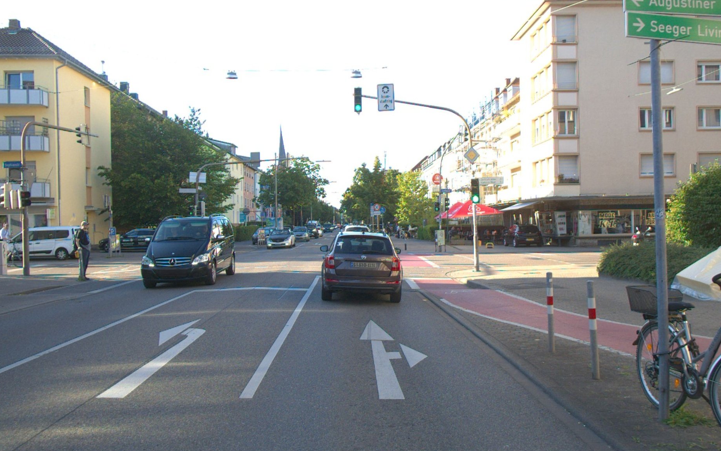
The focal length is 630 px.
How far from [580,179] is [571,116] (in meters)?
3.89

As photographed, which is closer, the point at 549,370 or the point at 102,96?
the point at 549,370

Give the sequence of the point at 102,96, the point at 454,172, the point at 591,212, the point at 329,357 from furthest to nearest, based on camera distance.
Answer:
1. the point at 454,172
2. the point at 102,96
3. the point at 591,212
4. the point at 329,357

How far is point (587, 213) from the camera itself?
3857 centimetres

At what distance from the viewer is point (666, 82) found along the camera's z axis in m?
39.3

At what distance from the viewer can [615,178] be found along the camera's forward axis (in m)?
39.1

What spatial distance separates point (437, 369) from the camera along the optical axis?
6.89 m

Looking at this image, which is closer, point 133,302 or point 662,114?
point 133,302

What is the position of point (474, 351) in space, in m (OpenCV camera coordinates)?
(1.46, 1.53, 8.02)

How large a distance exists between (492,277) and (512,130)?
116 feet

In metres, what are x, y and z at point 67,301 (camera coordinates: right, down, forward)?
(-6.80, 1.67, 14.71)

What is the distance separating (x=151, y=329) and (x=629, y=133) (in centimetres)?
3621

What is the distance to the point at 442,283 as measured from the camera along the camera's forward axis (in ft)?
60.4

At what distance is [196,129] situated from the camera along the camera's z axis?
4647cm

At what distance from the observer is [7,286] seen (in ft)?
59.3

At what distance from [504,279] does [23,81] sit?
119ft

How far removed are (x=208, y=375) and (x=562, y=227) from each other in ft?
121

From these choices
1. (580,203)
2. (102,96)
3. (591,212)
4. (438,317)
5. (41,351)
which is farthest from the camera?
(102,96)

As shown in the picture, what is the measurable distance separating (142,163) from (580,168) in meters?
30.3

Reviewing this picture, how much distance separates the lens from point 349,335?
9016 millimetres

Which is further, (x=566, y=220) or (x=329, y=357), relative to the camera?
(x=566, y=220)

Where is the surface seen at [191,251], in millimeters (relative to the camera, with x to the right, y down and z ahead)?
(-4596, 686, 17168)

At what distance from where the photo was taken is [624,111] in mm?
39116
